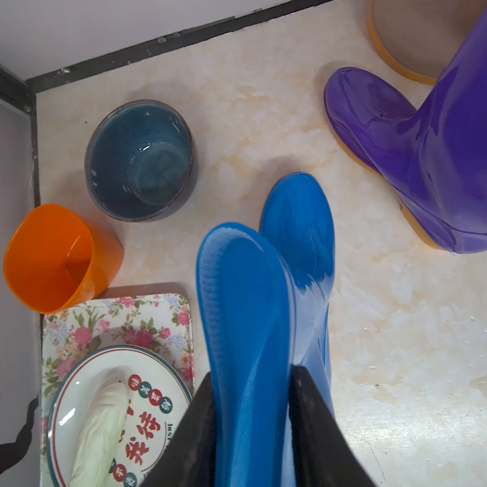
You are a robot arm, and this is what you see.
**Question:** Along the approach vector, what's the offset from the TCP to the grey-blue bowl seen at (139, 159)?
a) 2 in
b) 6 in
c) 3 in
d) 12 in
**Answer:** d

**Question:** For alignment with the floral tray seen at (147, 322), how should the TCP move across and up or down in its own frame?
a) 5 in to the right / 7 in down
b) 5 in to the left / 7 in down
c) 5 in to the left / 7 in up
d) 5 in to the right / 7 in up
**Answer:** b

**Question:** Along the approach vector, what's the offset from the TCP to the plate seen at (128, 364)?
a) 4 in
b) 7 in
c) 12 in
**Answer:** b

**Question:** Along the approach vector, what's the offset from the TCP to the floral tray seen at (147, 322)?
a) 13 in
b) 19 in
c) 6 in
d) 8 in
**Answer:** d

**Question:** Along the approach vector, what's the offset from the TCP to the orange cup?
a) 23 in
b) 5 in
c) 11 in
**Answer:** c

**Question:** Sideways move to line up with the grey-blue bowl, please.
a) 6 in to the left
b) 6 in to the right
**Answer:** a

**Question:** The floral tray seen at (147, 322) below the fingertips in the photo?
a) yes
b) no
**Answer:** b

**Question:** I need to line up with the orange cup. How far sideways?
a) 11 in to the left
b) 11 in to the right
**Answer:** a

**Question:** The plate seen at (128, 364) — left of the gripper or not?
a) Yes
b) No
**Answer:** a

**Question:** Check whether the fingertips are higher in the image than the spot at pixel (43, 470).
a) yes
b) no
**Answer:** a

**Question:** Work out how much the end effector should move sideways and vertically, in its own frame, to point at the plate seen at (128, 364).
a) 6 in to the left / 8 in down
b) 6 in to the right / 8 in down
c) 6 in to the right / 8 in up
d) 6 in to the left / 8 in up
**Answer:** a

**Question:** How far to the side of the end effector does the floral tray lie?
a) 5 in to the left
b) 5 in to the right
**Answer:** a

